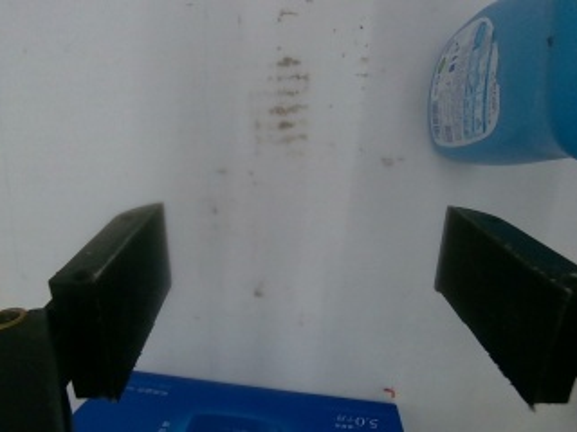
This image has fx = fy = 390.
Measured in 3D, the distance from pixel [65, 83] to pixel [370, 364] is 13.1 in.
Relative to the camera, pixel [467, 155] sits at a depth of 8.9 in.
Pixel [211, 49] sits 11.4 in from the camera.
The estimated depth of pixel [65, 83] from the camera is 11.9 in.
